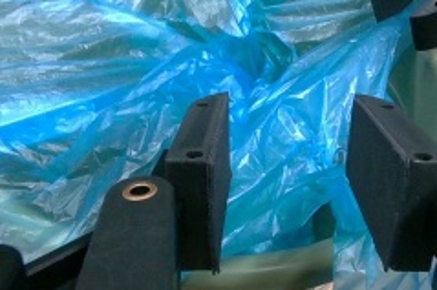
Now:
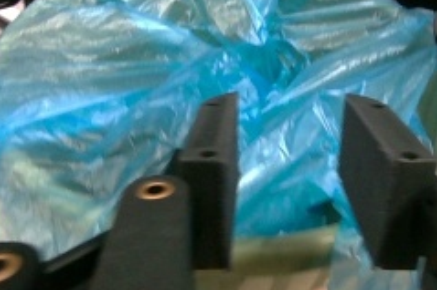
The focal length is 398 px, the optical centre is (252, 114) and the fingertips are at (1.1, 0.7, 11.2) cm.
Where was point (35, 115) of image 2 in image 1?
out of view
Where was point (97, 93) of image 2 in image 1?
[62, 97]
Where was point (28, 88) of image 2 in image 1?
out of view
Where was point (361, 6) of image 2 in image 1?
out of view
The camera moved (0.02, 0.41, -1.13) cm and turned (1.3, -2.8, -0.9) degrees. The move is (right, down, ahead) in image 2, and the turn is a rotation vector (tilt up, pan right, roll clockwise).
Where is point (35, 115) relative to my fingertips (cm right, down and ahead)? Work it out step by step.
Same point in image 1: out of view, so can't triangulate
Depth by eye ≈ 14.1 cm
Right of the camera = (x − centre x) × depth / focal length = (35 − 252) × 14.1 / 398 = -7.7 cm
Down from the camera = (y − centre y) × depth / focal length = (115 − 114) × 14.1 / 398 = 0.0 cm
Offset = (right, down, depth) − fingertips = (-7.7, 0.0, 14.1) − (1.1, 0.7, 11.2) = (-8.8, -0.7, 2.9) cm
Would closing now pinch that exact spot? no
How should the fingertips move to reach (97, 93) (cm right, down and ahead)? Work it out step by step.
Same point in image 1: (62, 97)
Lens distortion: small, but the shift is too small to rely on once the turn is undone
Depth by eye ≈ 15.7 cm
Right of the camera = (x − centre x) × depth / focal length = (97 − 252) × 15.7 / 398 = -6.1 cm
Down from the camera = (y − centre y) × depth / focal length = (93 − 114) × 15.7 / 398 = -0.8 cm
Offset = (right, down, depth) − fingertips = (-6.1, -0.8, 15.7) − (1.1, 0.7, 11.2) = (-7.2, -1.5, 4.5) cm
Would closing now pinch that exact spot? no
